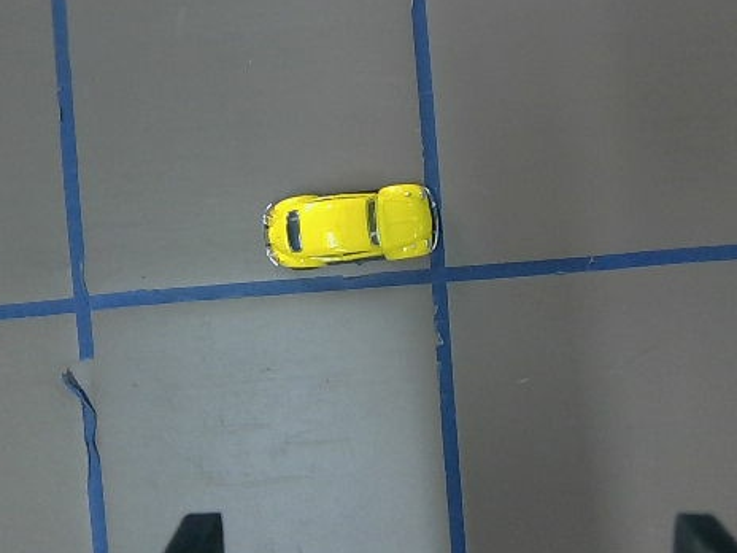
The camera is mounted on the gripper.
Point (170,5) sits 19.3 in from the camera.
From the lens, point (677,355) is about 19.0 in away.
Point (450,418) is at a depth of 19.3 in.
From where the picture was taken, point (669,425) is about 19.1 in away.
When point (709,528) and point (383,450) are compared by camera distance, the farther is point (383,450).
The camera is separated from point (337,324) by 19.4 in.
